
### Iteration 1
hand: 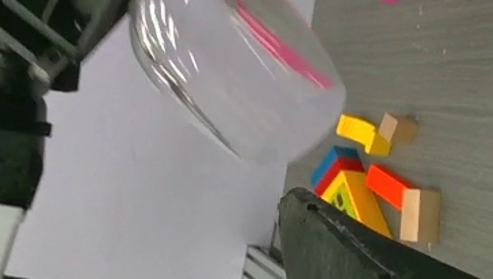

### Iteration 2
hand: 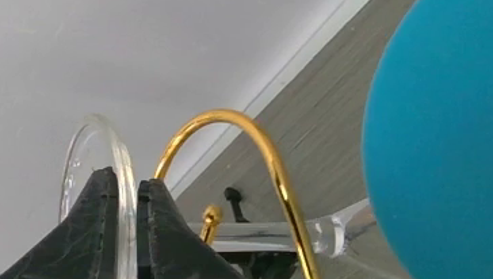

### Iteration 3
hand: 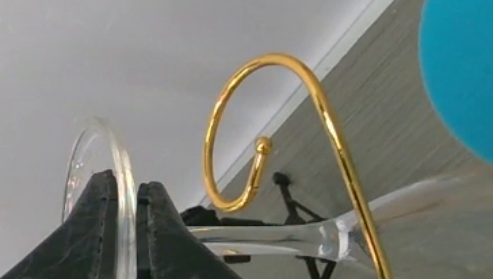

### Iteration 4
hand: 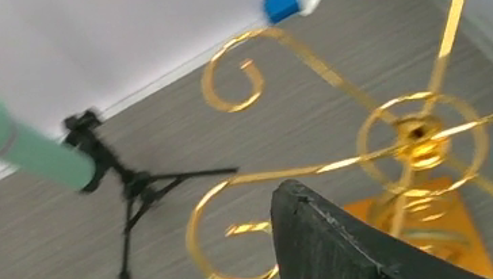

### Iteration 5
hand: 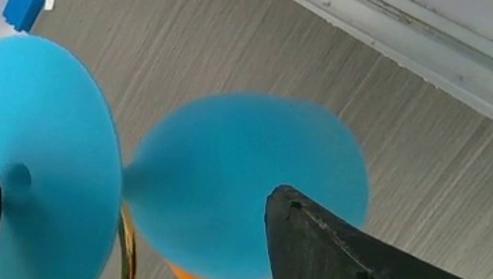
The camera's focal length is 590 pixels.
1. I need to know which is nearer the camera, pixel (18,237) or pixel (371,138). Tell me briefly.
Looks like pixel (18,237).
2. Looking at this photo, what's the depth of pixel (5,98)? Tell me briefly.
Approximately 13.8 cm.
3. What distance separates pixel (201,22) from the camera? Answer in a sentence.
Its depth is about 50.9 cm.
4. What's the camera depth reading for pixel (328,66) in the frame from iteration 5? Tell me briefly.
Somewhere near 46.2 cm.
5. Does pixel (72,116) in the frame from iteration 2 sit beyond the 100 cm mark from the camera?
no
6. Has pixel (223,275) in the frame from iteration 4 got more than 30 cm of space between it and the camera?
yes
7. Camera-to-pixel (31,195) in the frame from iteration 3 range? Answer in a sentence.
The depth is 64.6 cm.
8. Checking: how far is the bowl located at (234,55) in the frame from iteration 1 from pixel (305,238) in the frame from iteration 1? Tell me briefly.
11.7 cm or so.
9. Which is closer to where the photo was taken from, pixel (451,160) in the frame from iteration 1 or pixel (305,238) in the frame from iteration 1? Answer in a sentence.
Pixel (305,238) in the frame from iteration 1 is in front.
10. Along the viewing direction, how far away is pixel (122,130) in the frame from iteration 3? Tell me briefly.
About 62.2 cm from the camera.
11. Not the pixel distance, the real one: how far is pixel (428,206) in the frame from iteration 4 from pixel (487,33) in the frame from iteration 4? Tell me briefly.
approx 22.3 cm
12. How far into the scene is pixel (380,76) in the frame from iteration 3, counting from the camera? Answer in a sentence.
The camera is 58.0 cm from pixel (380,76) in the frame from iteration 3.
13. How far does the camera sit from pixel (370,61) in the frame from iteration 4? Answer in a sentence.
That's 71.8 cm.
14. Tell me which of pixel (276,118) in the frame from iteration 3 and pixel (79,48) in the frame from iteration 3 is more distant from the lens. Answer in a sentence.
The more distant is pixel (276,118) in the frame from iteration 3.
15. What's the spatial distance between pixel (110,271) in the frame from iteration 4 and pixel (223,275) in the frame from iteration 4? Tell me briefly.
Best guess: 14.1 cm.
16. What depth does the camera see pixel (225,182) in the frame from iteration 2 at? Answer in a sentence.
I'd say 64.5 cm.
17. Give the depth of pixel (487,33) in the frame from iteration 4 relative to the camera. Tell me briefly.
Approximately 69.6 cm.
